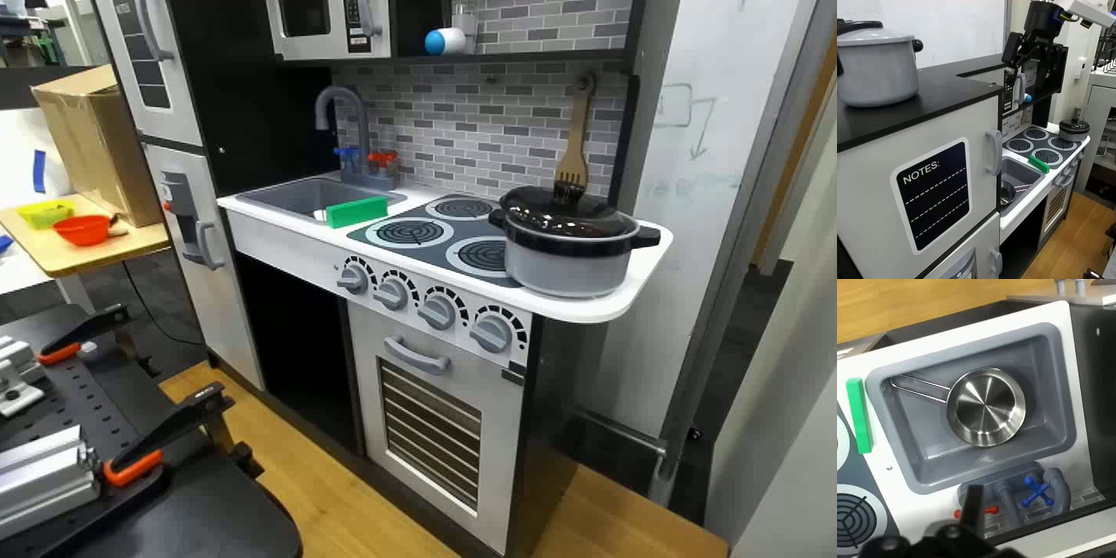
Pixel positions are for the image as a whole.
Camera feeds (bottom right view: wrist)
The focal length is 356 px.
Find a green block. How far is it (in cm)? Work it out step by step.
Pixel: (859, 414)
Endpoints: (853, 378), (866, 453)
Span in the image = √((866 − 853)² + (453 − 378)²) = 76 px
True span ≈ 9.5 cm
Distance = focal length × true span / span in the image = 356 × 9.5 / 76 = 44.5 cm
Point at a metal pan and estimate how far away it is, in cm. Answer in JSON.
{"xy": [985, 405], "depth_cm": 53.0}
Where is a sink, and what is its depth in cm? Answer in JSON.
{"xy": [920, 429], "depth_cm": 53.1}
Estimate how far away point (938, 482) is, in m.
0.51
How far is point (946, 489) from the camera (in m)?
0.51
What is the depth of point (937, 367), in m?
0.50
